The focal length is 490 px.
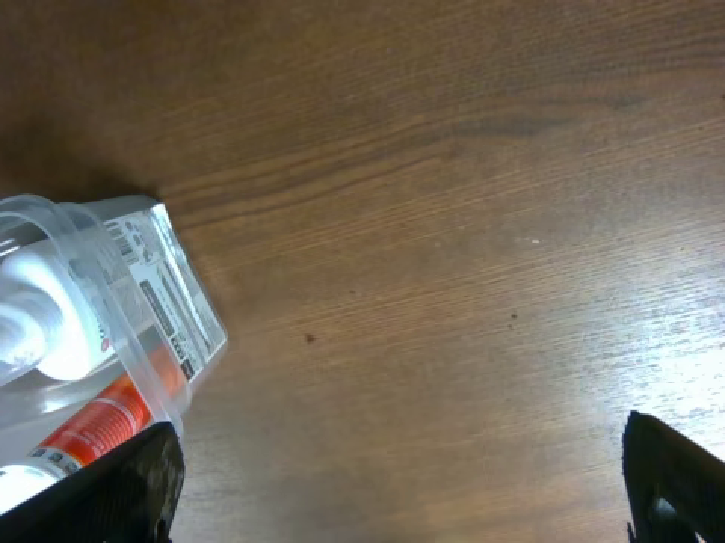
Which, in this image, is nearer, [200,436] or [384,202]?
[384,202]

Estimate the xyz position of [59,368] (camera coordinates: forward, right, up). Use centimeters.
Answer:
(22.3, -13.5, -4.3)

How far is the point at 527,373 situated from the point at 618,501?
0.378ft

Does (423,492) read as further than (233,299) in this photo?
Yes

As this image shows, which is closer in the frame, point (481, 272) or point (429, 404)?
point (481, 272)

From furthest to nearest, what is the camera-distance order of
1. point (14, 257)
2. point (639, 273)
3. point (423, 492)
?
point (423, 492), point (639, 273), point (14, 257)

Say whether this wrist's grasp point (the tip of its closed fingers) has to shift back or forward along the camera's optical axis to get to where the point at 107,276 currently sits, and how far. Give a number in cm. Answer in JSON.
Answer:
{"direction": "forward", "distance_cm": 12.7}

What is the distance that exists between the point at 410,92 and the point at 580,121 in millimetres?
92

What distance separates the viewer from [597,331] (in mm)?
287

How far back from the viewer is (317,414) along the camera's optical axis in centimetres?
32.8

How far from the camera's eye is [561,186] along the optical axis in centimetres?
26.6

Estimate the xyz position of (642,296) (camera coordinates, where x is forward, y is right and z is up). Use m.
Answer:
(0.278, 0.163, -0.015)

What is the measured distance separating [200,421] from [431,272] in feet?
0.63

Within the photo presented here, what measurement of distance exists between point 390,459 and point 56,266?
231 mm

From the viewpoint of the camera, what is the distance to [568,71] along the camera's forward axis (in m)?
0.25

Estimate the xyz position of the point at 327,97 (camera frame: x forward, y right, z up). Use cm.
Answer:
(26.9, -1.9, 9.6)

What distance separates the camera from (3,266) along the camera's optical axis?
211 millimetres

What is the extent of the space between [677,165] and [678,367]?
12.2 centimetres

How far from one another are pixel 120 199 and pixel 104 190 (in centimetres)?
3.3

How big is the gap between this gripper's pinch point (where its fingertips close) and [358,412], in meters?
0.24

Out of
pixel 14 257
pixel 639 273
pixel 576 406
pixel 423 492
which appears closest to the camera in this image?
pixel 14 257

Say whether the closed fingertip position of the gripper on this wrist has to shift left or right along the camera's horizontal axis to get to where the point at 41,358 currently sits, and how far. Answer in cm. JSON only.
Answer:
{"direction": "left", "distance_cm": 13.8}

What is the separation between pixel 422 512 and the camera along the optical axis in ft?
1.12

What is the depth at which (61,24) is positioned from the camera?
27.7cm

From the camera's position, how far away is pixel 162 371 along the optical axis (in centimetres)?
24.0

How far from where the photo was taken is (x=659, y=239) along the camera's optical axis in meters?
0.27

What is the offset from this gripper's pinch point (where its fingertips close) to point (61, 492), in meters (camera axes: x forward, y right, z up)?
(-0.027, -0.045, 0.004)
